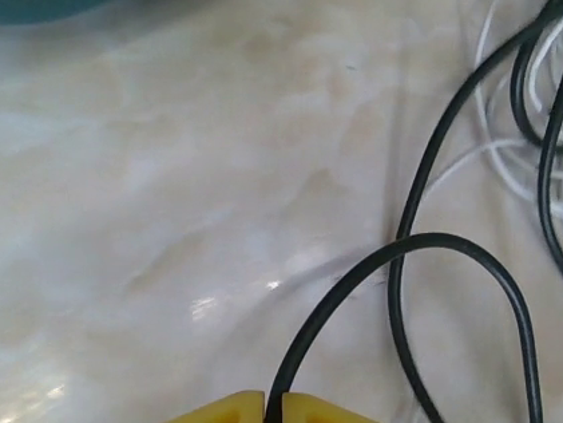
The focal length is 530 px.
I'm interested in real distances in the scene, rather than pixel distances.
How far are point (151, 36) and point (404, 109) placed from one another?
0.234 feet

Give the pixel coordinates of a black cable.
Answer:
[437, 240]

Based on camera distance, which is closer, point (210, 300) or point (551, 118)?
point (210, 300)

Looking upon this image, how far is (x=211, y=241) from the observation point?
12.7cm

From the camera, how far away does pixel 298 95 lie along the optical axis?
0.142 meters

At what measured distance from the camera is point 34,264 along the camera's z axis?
11.5 cm

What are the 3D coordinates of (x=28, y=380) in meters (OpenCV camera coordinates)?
(-0.054, 0.036, 0.110)

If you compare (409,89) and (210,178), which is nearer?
(210,178)

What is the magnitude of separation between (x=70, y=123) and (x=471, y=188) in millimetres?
108

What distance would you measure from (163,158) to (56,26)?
41 mm

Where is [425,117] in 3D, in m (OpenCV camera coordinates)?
(0.041, -0.027, 0.152)

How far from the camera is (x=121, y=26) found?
0.132 metres

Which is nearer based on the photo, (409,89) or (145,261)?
(145,261)

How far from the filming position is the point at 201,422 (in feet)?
0.253

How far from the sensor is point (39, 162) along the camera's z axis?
0.120 m

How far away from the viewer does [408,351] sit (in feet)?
0.435

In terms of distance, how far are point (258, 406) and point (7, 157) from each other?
0.265 feet

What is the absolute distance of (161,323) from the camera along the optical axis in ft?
0.393
